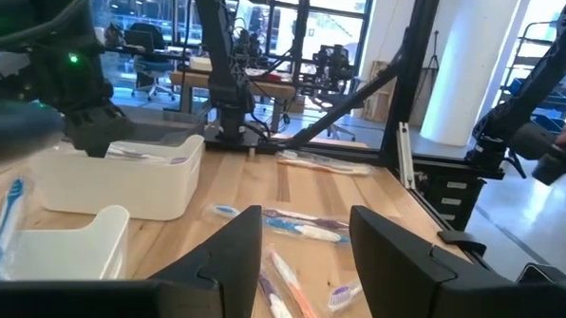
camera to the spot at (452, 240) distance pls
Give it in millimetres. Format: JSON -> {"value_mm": 424}
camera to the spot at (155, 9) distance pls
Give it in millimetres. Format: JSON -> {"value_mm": 3828}
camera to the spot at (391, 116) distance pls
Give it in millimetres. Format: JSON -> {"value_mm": 671}
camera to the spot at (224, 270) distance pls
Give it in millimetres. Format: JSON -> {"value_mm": 61}
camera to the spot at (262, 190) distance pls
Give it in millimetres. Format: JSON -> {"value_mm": 517}
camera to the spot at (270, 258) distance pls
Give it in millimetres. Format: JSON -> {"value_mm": 351}
